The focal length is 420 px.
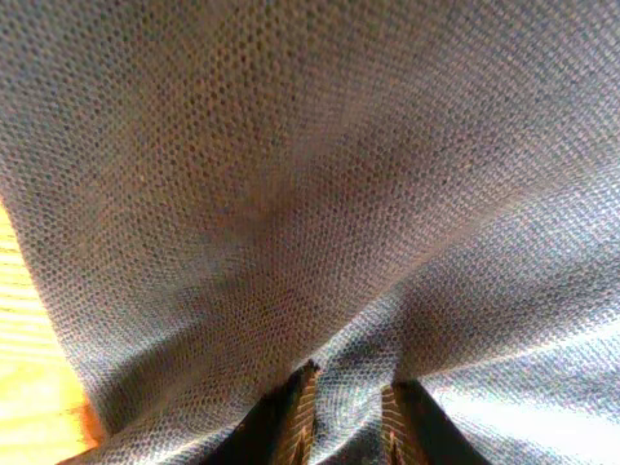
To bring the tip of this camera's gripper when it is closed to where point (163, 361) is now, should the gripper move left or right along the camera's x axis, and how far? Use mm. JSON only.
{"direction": "left", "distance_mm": 40}

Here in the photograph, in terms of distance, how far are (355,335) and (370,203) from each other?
0.102 ft

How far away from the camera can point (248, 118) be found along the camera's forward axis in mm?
67

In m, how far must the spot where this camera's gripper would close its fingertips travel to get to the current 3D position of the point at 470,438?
0.04

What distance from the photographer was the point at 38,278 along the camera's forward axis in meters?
0.08

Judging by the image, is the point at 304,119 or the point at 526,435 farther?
the point at 526,435

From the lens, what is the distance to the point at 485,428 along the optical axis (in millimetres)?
97

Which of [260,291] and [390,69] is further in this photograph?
[260,291]

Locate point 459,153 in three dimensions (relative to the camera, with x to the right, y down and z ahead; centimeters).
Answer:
(2.5, -1.3, 6.7)

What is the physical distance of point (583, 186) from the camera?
0.07 meters

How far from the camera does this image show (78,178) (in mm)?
74

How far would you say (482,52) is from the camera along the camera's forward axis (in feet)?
0.19

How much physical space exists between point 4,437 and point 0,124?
3.43 inches

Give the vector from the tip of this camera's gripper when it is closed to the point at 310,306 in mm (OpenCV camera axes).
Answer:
(-8, -20, -14)

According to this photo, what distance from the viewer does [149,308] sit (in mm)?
88

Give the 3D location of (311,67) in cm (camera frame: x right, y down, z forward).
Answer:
(0.0, -2.4, 6.2)

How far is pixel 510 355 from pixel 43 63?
97 millimetres

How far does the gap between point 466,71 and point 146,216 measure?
59 mm

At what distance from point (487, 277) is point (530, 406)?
3.7cm

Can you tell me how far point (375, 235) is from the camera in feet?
0.24

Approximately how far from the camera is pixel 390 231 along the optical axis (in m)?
0.07

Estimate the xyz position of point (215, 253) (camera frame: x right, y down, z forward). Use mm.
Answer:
(-18, 4, 82)

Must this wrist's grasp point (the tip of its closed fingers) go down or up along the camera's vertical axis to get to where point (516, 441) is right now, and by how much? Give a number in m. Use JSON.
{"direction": "down", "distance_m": 0.018}

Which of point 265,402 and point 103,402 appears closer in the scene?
point 265,402
